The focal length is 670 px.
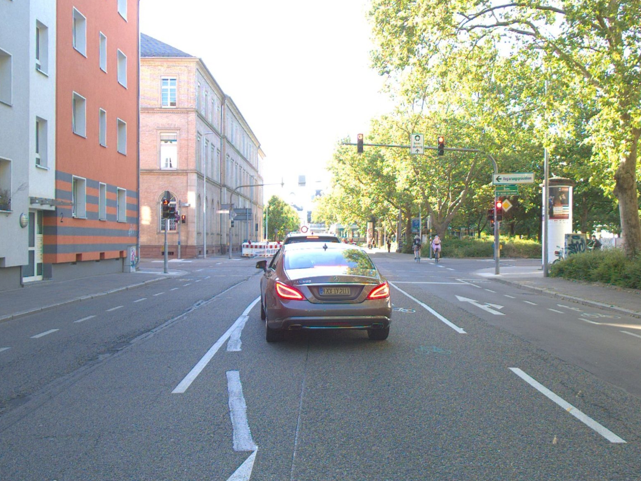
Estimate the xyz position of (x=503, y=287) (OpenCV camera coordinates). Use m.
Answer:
(6.22, 1.52, 22.68)

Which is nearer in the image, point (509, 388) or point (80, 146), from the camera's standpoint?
point (509, 388)

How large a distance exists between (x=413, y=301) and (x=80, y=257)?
519 inches

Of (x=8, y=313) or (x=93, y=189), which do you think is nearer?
(x=8, y=313)

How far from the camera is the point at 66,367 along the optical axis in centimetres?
835

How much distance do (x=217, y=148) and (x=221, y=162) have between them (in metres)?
2.57

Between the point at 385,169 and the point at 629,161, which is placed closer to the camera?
the point at 629,161

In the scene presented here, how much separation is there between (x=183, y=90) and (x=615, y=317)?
129 feet

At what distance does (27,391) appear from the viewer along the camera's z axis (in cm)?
712

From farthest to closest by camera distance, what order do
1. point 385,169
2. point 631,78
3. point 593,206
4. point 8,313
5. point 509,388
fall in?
point 385,169
point 593,206
point 631,78
point 8,313
point 509,388

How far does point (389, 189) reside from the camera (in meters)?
69.4

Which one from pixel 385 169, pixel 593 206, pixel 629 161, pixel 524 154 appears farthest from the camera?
pixel 385 169

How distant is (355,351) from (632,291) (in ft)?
41.6

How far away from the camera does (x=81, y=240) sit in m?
23.7

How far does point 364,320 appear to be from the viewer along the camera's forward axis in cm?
912

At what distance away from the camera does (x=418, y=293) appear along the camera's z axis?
62.2ft

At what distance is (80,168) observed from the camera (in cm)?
2347

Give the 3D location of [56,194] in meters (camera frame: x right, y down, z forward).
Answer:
(-8.44, -1.41, 21.55)

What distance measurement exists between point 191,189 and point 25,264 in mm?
28999

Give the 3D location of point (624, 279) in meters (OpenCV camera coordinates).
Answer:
(9.00, 1.10, 19.61)

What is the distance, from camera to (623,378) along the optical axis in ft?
24.9

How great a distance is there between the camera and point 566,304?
16669mm

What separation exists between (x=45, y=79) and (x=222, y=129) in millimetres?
39780
